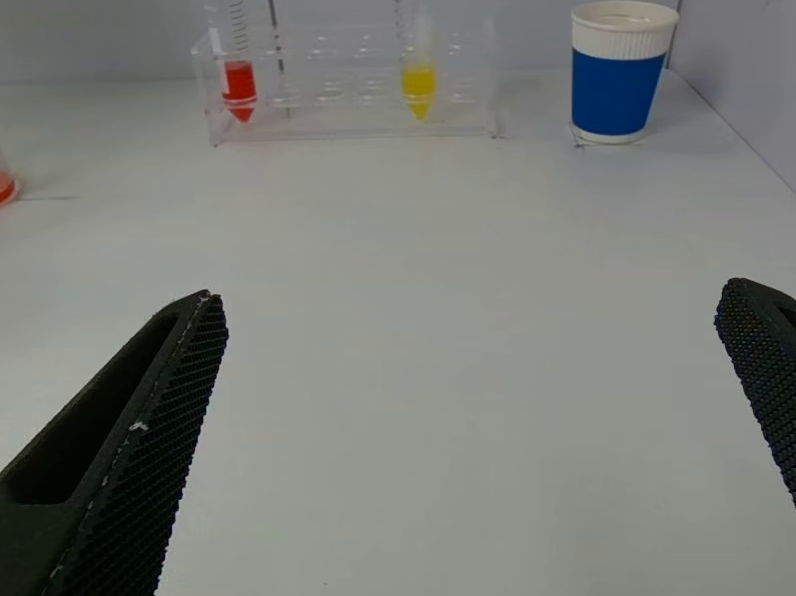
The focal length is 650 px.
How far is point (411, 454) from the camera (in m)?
0.276
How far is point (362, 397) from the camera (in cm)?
30.4
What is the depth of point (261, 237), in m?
0.420
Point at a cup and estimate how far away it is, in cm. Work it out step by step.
Pixel: (623, 30)
Endpoints: (573, 72), (660, 72)
Apparent size = 660 − 573 = 87 px
True size ≈ 6.3 cm
Distance = focal length × true size ÷ apparent size = 650 × 6.3 ÷ 87 = 47.1 cm
